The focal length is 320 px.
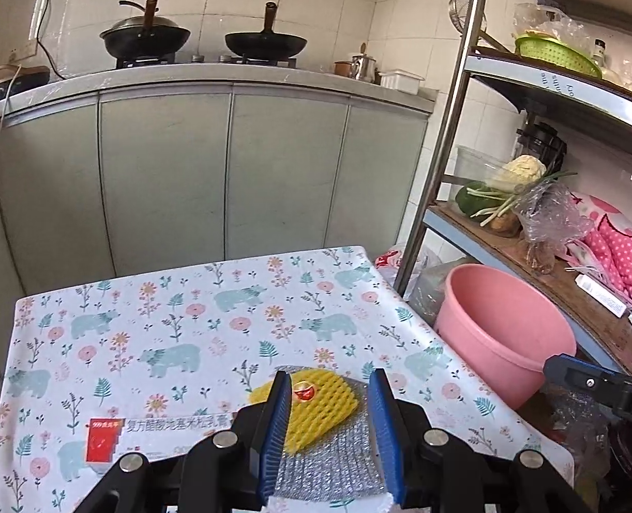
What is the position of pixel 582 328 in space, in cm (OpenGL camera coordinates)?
(45.6, -10.6, -39.5)

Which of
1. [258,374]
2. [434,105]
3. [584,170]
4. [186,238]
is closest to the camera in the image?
[258,374]

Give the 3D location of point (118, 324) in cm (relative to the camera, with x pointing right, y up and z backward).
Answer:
(-22.3, -6.8, -30.3)

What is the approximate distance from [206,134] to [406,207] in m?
0.89

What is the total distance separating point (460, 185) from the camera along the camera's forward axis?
2.184ft

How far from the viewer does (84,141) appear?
685 millimetres

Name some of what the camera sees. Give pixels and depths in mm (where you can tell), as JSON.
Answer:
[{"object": "tablecloth", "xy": [169, 321], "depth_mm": 322}, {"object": "yellow foam fruit net", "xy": [321, 414]}, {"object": "silver bubble-foil sheet", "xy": [329, 471], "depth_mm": 202}, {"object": "red-and-white medicine box", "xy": [127, 437], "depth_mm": 177}]

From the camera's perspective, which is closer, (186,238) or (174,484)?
(174,484)

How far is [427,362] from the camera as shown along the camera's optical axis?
0.33m

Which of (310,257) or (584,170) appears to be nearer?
(310,257)

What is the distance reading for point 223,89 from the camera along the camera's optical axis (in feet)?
2.66

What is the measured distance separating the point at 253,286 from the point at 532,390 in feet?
1.28

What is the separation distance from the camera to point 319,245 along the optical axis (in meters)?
1.26

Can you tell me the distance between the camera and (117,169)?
0.78 meters

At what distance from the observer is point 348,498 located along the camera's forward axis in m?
0.18

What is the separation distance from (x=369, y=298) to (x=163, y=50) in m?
1.08

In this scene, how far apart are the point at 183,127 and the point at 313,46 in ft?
3.03

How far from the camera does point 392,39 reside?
1261mm
